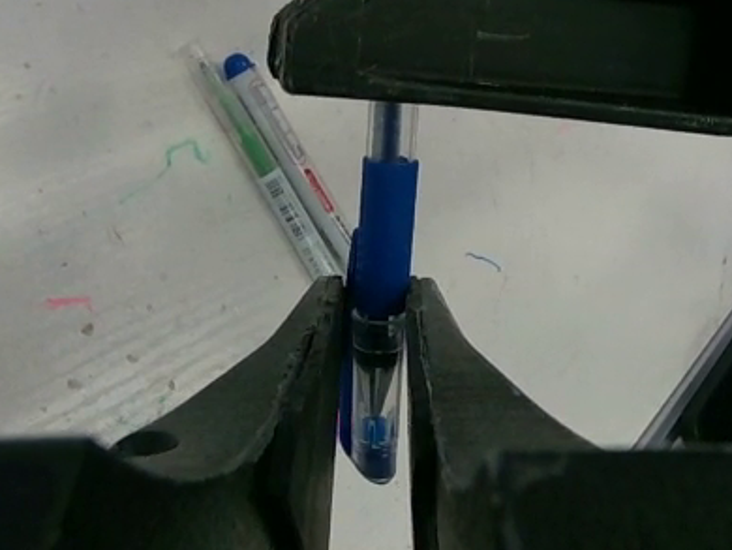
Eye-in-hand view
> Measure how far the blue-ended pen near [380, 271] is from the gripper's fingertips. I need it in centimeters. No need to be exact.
2cm
